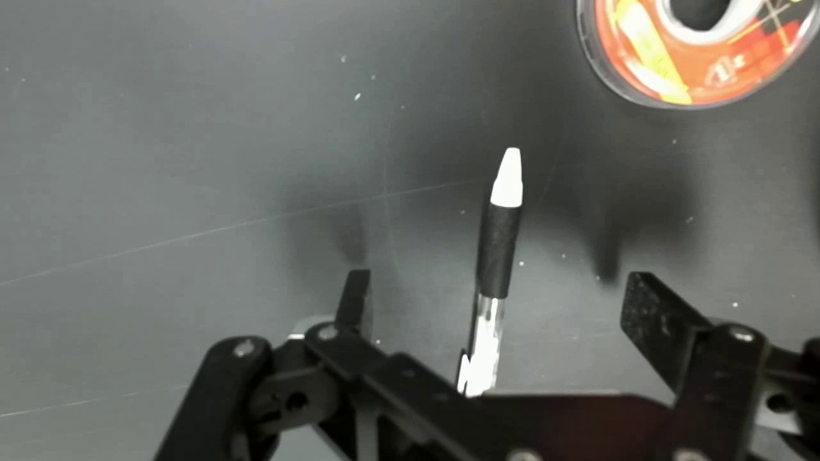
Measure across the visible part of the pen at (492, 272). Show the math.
Real span: about 1.2 cm
Edge pixels: (477, 270), (510, 275)
Span in the image = sqrt((510 - 477)^2 + (275 - 270)^2) = 33 px
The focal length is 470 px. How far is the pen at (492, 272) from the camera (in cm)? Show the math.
Depth = focal length * real span / span in the image = 470 * 1.2 / 33 = 17.1 cm
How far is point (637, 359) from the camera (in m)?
0.187
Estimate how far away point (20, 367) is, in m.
0.203
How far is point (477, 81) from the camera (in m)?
0.158
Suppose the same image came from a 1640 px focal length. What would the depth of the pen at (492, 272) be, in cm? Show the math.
Depth = focal length * real span / span in the image = 1640 * 1.2 / 33 = 59.6 cm
